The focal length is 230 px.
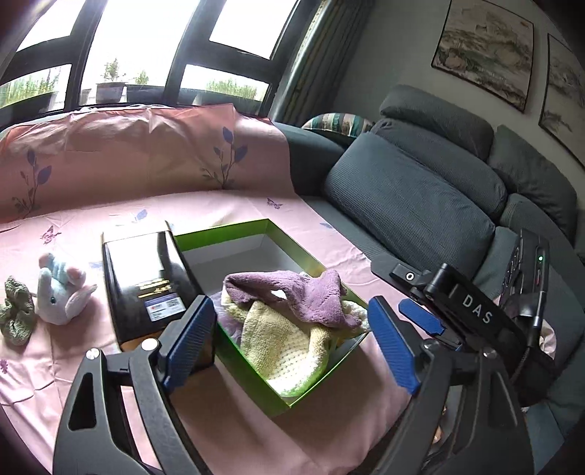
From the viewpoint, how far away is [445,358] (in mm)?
61

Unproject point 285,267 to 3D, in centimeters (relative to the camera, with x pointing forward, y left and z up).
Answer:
(41.8, 1.6, -5.3)

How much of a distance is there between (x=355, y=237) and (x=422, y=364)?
660 mm

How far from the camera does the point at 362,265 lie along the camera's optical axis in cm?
56.5

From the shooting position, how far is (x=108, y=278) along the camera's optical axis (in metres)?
0.149

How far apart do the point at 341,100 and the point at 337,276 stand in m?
1.382

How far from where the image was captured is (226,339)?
0.202 meters

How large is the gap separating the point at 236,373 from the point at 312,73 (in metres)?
1.398

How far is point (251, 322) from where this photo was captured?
9.44 inches

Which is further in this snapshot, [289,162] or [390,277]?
[289,162]

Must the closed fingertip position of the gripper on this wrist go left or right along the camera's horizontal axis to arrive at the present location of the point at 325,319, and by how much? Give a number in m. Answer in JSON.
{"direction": "right", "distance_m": 0.036}

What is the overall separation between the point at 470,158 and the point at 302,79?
975 mm

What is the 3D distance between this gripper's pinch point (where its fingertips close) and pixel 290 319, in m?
0.141

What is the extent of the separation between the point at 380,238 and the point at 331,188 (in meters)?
0.273

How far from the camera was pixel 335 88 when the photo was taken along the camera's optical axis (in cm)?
122.5

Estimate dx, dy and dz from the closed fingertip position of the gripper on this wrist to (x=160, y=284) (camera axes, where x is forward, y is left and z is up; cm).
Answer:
(3.8, 11.5, -0.4)

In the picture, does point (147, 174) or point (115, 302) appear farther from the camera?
point (147, 174)

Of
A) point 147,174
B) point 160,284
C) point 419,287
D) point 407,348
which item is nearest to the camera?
point 407,348

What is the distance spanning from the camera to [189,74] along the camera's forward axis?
2.906 ft

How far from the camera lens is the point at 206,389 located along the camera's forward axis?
0.204 m

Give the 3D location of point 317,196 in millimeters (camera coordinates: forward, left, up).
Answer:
(886, -96, 173)

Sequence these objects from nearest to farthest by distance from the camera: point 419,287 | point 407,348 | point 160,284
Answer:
point 407,348, point 419,287, point 160,284

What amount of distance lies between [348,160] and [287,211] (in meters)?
0.384

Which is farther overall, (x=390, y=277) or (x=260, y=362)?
(x=260, y=362)

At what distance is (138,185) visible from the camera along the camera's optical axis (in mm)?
459

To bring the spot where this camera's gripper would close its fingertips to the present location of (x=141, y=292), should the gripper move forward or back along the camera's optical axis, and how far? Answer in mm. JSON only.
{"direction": "forward", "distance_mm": 23}

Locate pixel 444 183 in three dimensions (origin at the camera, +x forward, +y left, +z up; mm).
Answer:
(684, -566, 208)
